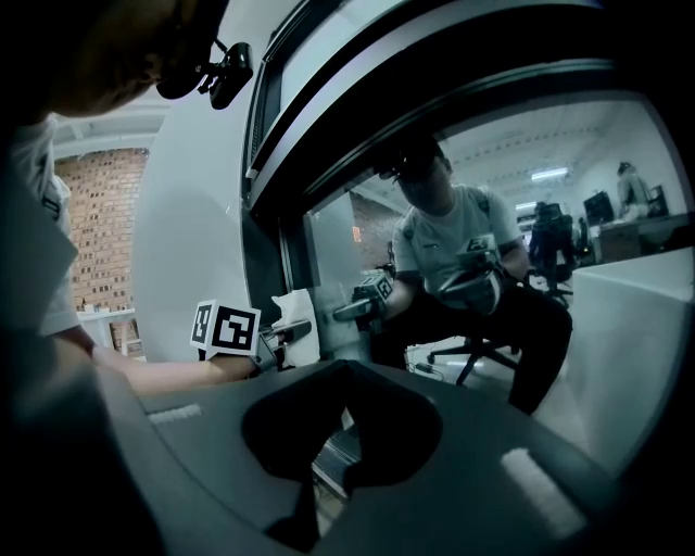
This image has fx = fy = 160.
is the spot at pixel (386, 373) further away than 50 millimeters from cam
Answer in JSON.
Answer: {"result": true}
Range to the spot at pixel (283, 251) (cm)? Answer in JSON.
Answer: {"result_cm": 42.5}
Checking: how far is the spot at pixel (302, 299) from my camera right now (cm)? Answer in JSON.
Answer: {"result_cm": 32.1}
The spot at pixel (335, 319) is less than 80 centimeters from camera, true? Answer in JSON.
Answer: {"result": true}
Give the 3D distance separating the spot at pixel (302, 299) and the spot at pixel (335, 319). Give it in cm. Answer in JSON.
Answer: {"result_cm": 10.3}
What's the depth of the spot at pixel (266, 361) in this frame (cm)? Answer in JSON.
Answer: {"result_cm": 20.8}
